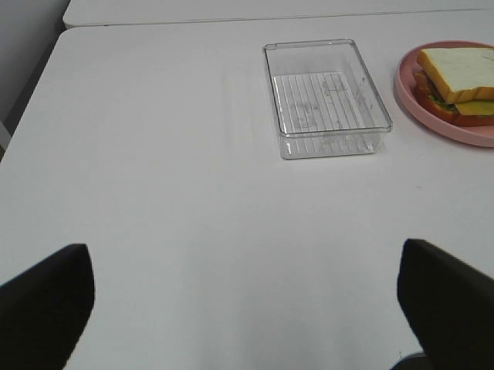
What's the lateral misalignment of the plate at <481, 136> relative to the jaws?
right 28.6 cm
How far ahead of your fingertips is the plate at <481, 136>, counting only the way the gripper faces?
33.6 cm
